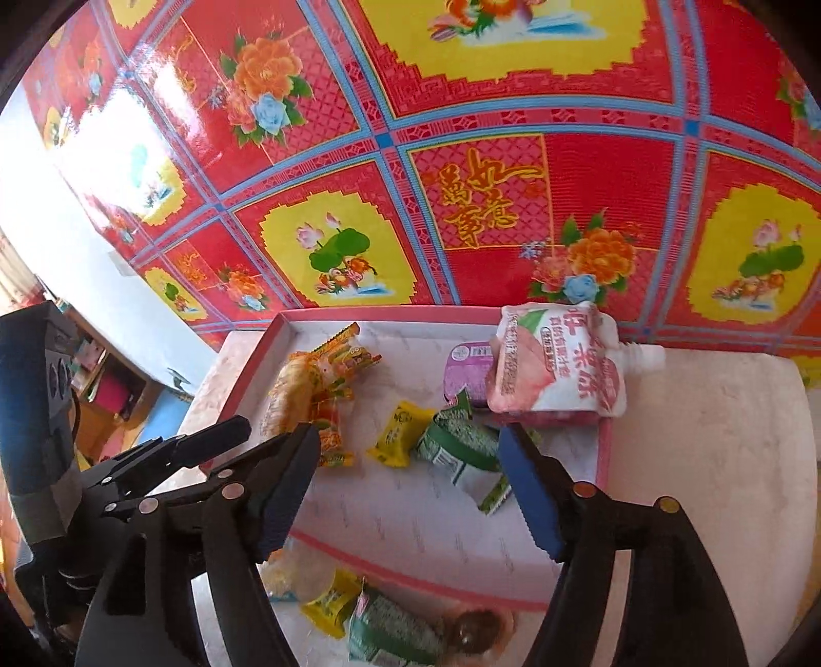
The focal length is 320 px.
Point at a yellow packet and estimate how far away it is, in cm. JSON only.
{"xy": [401, 434], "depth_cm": 18.4}
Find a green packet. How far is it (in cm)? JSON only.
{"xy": [456, 440], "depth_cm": 15.3}
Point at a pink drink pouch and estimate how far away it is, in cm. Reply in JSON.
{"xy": [556, 359], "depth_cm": 15.1}
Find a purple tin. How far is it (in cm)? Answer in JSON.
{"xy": [464, 371], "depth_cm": 19.9}
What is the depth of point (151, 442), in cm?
14.1
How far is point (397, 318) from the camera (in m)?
0.246
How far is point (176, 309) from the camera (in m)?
0.372
